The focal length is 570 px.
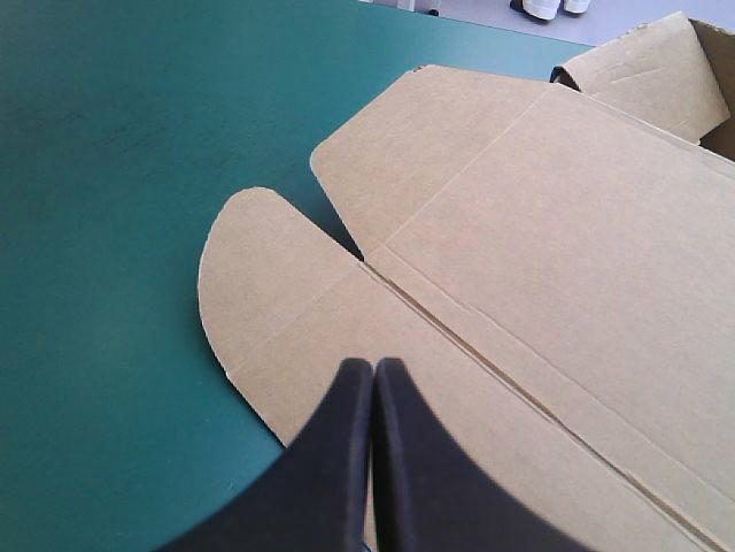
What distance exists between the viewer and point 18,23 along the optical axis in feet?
2.019

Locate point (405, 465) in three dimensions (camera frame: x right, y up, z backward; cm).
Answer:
(0.6, -3.0, -7.9)

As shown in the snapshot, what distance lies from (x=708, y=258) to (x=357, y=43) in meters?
0.452

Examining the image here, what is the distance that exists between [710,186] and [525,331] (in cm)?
13.5

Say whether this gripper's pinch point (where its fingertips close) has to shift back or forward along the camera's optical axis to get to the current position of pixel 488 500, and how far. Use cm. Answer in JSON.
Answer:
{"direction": "back", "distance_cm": 5.2}

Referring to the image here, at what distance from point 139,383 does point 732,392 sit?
0.954 feet

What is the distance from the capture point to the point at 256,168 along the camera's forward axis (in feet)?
1.488

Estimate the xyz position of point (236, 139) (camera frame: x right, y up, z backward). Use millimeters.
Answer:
(-110, 93, -481)

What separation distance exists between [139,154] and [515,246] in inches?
12.10

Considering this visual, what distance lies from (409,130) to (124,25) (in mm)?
415

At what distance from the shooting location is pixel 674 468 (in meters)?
0.247

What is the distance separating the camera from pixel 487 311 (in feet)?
0.990

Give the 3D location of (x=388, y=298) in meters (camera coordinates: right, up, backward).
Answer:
(0.013, -0.027, -0.316)

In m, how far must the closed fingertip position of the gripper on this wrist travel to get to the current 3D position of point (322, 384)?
0.183

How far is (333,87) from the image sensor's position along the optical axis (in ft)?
1.826

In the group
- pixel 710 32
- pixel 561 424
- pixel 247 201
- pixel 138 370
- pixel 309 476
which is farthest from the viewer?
pixel 710 32

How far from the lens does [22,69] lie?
0.543 metres

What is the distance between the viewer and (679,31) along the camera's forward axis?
448mm

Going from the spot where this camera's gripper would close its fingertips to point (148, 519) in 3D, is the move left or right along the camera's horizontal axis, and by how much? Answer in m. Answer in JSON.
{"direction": "left", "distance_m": 0.098}

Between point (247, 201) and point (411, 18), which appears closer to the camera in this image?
point (247, 201)

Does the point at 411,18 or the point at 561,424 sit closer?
the point at 561,424

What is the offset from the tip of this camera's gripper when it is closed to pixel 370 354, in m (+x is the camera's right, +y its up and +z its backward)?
(0.001, -0.024, -0.179)

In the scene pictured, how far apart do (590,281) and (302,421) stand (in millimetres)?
167

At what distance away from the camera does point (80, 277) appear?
1.177 ft

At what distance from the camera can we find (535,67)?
616mm

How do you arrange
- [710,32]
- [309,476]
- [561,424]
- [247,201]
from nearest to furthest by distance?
[309,476] < [561,424] < [247,201] < [710,32]

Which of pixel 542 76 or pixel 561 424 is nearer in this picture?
pixel 561 424
